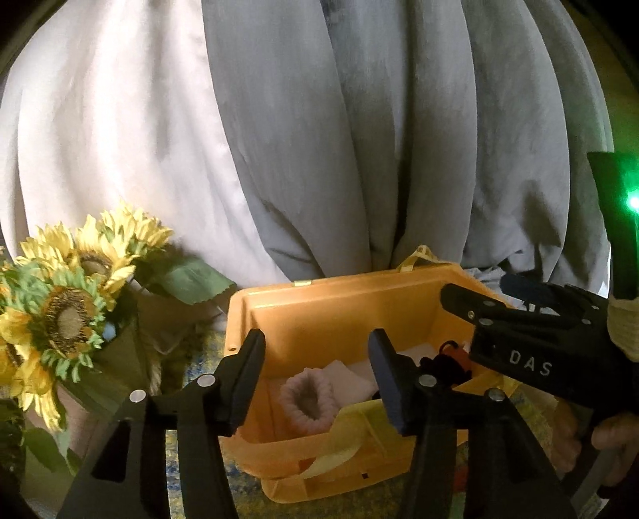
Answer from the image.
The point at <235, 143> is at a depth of 0.277 m.
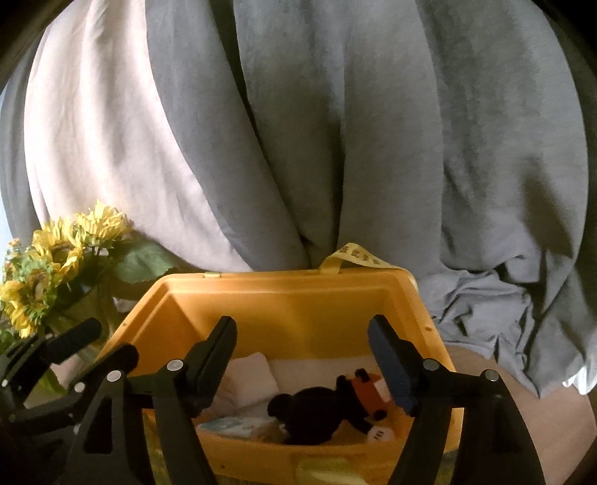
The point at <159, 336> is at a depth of 0.215 m.
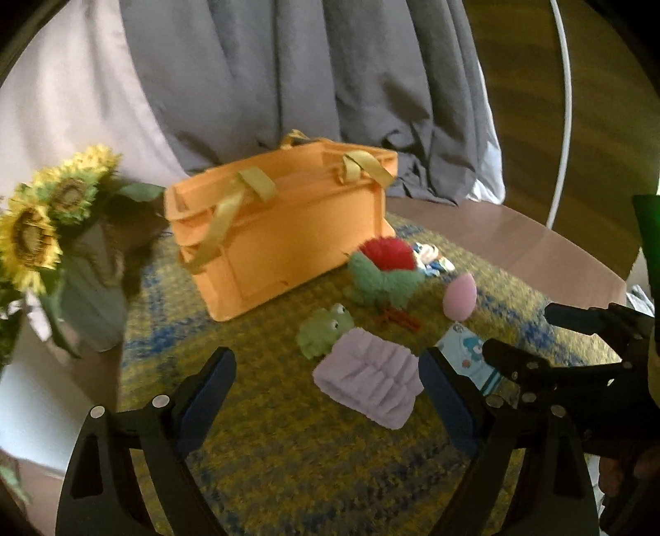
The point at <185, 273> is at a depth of 0.366 m.
